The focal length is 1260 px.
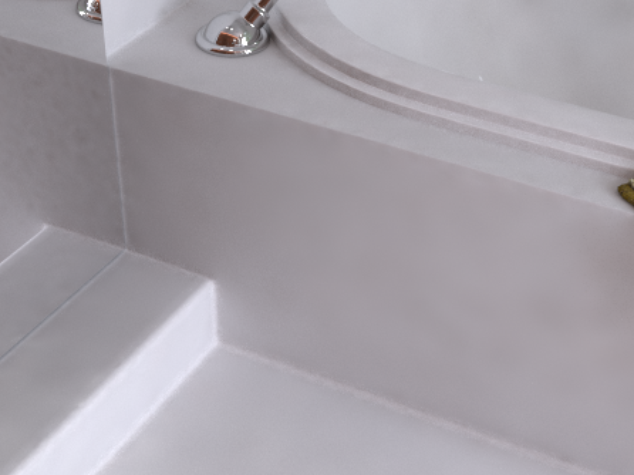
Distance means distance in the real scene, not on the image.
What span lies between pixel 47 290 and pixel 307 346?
15.8 inches

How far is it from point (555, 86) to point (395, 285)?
2.69ft

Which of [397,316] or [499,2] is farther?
[499,2]

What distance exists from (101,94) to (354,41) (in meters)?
0.37

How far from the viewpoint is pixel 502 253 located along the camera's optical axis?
1.69m

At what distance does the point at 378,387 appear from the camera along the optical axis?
1.93 metres

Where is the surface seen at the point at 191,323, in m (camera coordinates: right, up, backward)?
(-0.19, -0.13, -1.95)

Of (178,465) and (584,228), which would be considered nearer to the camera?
(584,228)

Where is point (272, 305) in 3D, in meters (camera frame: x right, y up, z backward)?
(-0.07, -0.10, -1.95)

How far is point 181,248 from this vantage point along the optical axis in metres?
1.98

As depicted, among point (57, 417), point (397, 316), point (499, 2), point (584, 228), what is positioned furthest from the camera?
point (499, 2)

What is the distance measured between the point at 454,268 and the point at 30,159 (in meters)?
0.60

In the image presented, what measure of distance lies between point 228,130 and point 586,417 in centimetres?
65

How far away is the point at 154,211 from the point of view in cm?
196

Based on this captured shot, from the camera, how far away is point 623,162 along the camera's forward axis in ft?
5.36

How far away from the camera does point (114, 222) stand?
6.51 ft

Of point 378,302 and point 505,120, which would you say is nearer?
point 505,120

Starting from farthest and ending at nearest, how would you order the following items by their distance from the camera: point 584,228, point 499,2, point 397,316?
point 499,2 > point 397,316 > point 584,228

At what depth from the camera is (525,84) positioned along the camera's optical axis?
2.46 metres

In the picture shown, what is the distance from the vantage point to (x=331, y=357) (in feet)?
6.38

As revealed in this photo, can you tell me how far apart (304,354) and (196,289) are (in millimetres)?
196

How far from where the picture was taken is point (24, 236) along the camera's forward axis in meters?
1.78

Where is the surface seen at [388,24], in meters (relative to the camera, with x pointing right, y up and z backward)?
(0.13, 0.38, -2.30)
